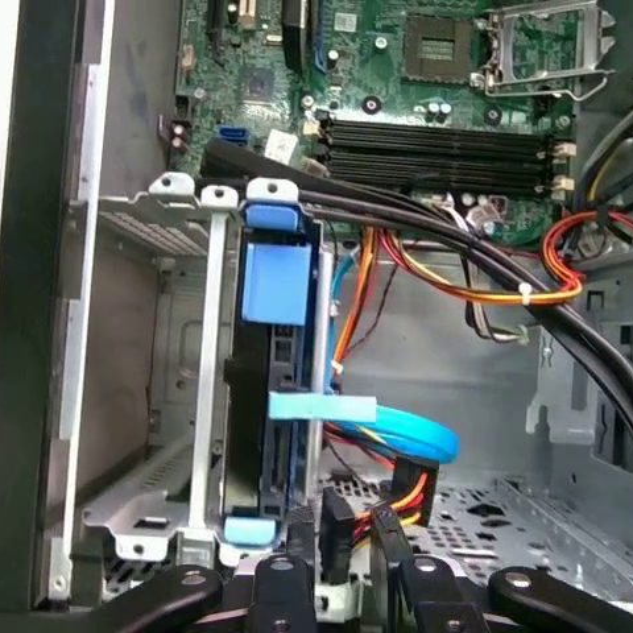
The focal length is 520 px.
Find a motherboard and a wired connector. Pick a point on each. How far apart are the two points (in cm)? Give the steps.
Motherboard: pixel (418, 78), depth ≈ 31.9 cm
Wired connector: pixel (398, 496), depth ≈ 19.2 cm
Offset across the image ≈ 21.7 cm
Depth offset = 31.9 - 19.2 = 12.7 cm
Straight-line distance = sqrt(offset across the image^2 + depth offset^2) = sqrt(21.7^2 + 12.7^2) = 25.1 cm
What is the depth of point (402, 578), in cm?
10.7
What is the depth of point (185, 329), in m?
0.332
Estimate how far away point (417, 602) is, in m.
0.096
